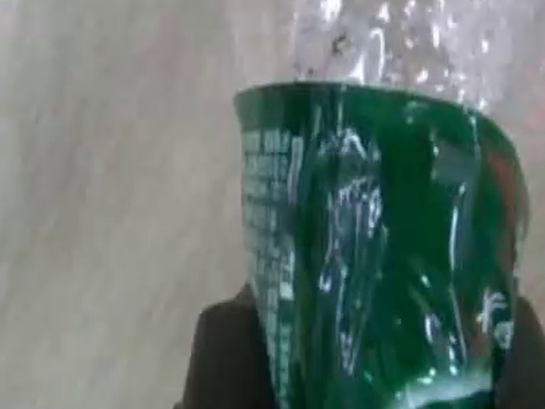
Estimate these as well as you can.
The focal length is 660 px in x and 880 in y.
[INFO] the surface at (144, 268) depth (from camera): 7 inches
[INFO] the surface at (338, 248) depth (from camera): 4 inches
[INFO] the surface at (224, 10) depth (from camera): 7 inches
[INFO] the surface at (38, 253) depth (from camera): 7 inches
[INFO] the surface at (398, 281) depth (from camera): 4 inches
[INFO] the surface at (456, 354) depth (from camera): 4 inches
